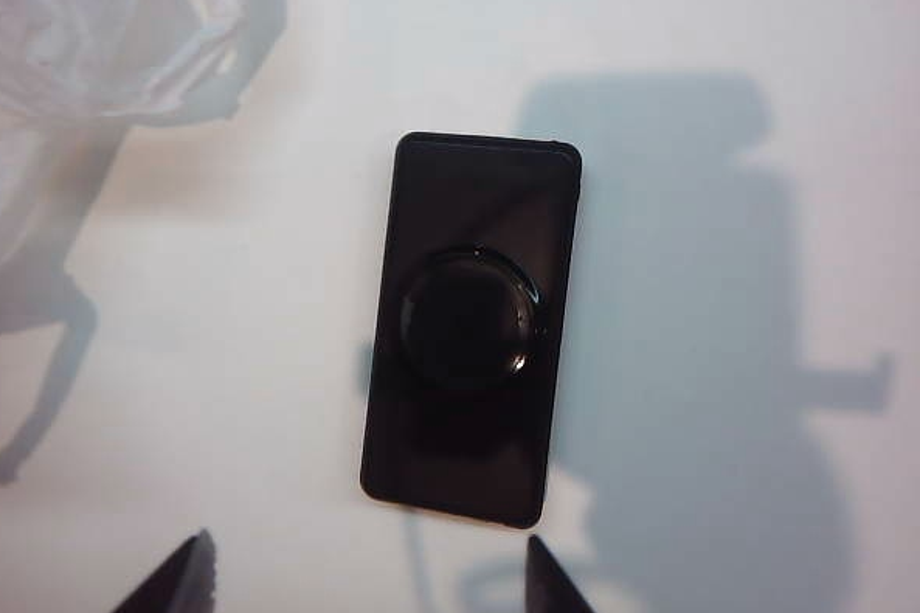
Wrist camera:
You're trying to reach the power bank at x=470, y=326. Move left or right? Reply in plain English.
Right, that's it.
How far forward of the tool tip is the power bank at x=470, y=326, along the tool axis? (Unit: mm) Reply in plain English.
About 147 millimetres.
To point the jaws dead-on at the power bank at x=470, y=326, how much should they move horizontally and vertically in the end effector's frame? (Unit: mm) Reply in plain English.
The gripper should go 20 millimetres to the right and 68 millimetres down.
